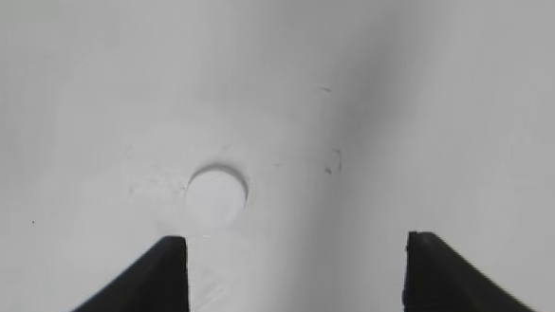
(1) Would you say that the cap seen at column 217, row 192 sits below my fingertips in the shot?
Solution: no
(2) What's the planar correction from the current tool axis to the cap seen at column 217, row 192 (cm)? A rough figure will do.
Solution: 5 centimeters left, then 7 centimeters down
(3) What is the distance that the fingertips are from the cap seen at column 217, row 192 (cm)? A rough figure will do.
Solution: 19 centimeters
